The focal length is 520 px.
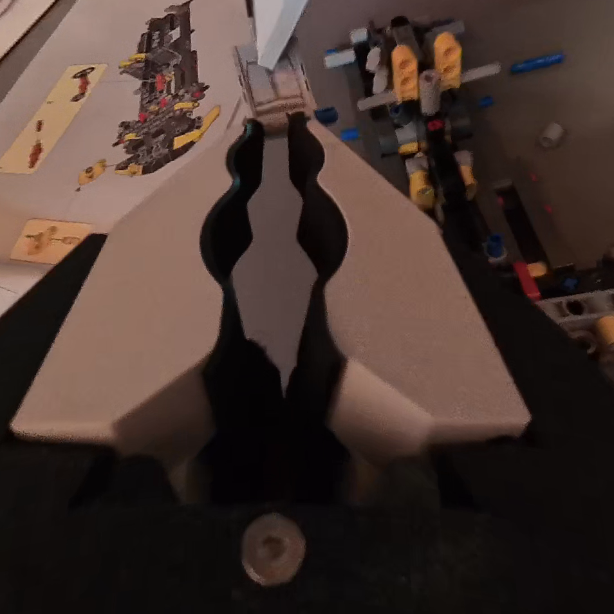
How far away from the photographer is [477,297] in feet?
0.283

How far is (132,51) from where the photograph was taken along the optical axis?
31.8cm

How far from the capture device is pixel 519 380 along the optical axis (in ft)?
0.249

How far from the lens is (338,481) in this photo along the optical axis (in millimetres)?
188

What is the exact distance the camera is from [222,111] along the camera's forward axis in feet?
0.895

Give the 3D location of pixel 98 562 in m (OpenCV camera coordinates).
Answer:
(-0.020, 0.023, 0.055)

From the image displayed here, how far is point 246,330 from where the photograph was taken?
0.218 metres

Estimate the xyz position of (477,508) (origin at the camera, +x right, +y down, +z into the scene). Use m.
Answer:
(0.019, 0.020, 0.065)

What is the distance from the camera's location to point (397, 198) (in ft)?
0.341

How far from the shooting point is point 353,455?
0.189m

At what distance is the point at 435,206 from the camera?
20.3 cm
